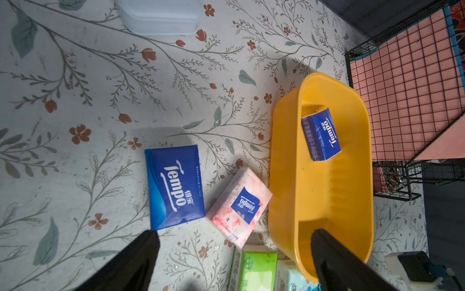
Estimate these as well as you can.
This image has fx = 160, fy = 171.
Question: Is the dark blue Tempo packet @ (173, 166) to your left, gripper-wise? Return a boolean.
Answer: true

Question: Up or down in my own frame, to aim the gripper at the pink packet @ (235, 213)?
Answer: down

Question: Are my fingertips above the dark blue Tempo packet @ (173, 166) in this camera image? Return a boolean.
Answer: false

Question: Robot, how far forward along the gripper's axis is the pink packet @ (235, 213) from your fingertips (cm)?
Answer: 7.1

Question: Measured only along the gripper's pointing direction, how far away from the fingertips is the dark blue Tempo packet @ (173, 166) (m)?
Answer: 0.074

